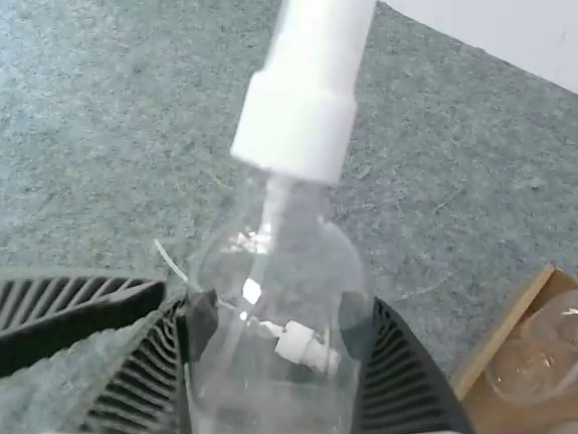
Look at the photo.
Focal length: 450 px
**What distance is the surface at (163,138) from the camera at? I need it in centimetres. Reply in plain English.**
The surface at (163,138) has a depth from the camera of 40.5 cm.

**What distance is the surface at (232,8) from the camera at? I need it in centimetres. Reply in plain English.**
The surface at (232,8) has a depth from the camera of 50.3 cm.

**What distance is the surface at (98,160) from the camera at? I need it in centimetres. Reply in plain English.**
The surface at (98,160) has a depth from the camera of 39.3 cm.

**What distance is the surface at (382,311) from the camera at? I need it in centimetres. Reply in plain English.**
The surface at (382,311) has a depth from the camera of 11.9 cm.

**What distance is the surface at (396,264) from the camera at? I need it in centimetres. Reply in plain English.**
The surface at (396,264) has a depth from the camera of 35.2 cm.

